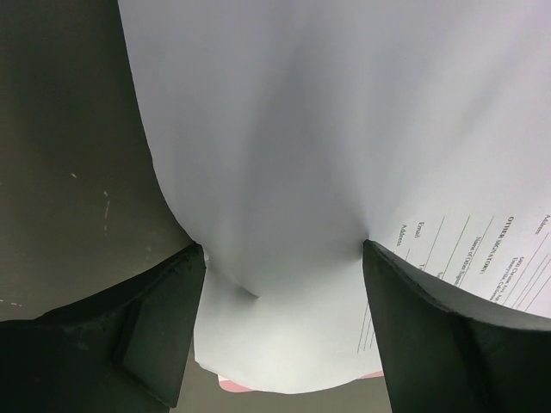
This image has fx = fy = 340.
Prompt: I need the actual distance from the point at (278, 216) to the point at (532, 212), not the on-screen one. I need it in mm. No need to be exact. Leave out the unit.
Response: 126

Prompt: How far back from the lens is the point at (417, 86)? I need it in mm. No need to be exact. Leave out the unit.
Response: 120

Prompt: In this picture, how far from the camera is the point at (29, 128)? I need it in mm. No need to be exact. Leave out the unit.
Response: 107

Prompt: Straight-line distance, the point at (417, 86) to the point at (374, 386)? I need it in mm. No need to be exact. Leave out the unit.
Response: 238

